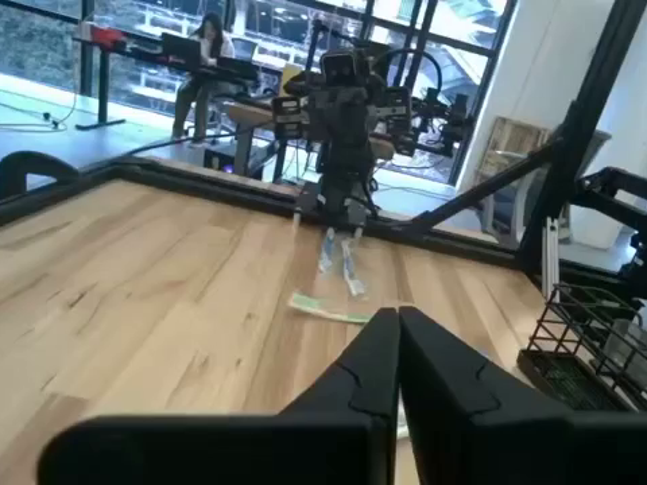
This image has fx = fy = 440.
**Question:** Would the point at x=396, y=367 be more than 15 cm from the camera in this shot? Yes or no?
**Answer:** no

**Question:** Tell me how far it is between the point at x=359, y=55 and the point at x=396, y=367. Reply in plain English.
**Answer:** Straight-line distance, the point at x=359, y=55 to the point at x=396, y=367: 56.3 cm.

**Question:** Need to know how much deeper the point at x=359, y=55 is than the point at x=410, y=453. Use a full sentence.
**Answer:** The depth gap between the point at x=410, y=453 and the farther point at x=359, y=55 is 24.4 cm.

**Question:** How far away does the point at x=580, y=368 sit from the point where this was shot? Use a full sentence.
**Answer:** The distance between the lens and the point at x=580, y=368 is 46.0 cm.

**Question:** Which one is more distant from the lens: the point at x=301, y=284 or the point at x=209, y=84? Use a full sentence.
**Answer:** Between the point at x=301, y=284 and the point at x=209, y=84, the greater distance from the camera belongs to the point at x=209, y=84.

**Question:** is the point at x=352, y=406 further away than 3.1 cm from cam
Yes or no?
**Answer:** yes

